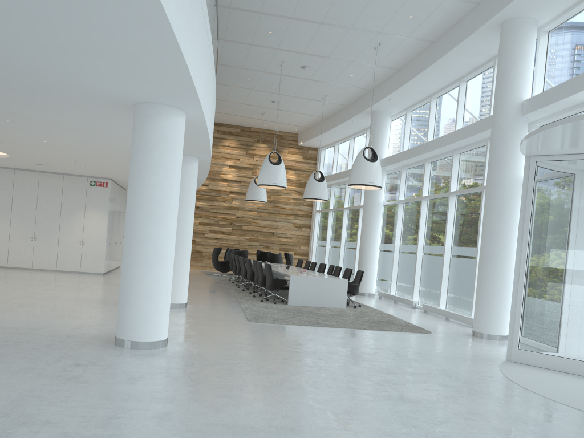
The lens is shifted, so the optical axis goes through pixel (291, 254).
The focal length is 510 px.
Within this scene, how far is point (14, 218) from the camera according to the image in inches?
613

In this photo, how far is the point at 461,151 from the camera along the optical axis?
12.8m

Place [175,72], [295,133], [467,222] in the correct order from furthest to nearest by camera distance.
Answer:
[295,133], [467,222], [175,72]

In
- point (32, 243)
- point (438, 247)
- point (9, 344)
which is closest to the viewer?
point (9, 344)

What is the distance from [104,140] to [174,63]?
511cm

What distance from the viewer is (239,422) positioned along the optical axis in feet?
13.5

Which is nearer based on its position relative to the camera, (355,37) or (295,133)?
(355,37)

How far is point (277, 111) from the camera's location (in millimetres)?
20039

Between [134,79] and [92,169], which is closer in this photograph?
[134,79]

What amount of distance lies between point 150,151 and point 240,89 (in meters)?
12.1

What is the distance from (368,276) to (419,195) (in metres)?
3.25

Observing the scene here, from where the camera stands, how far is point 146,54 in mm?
4625

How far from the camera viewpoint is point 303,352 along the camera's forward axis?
7073 mm

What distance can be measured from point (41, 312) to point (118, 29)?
19.2 feet

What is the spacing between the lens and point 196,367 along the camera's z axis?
574 cm

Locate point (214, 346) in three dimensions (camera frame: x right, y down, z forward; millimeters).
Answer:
(-1061, 1269, 6943)

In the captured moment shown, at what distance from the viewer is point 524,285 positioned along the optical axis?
762cm

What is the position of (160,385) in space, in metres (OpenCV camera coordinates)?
(-1.28, 1.29, 4.93)

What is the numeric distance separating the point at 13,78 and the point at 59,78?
618 mm

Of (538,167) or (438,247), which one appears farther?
(438,247)

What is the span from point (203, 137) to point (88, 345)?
12.4 ft

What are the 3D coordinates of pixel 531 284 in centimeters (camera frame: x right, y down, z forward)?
(359, 45, 756)

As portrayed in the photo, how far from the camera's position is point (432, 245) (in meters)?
14.2
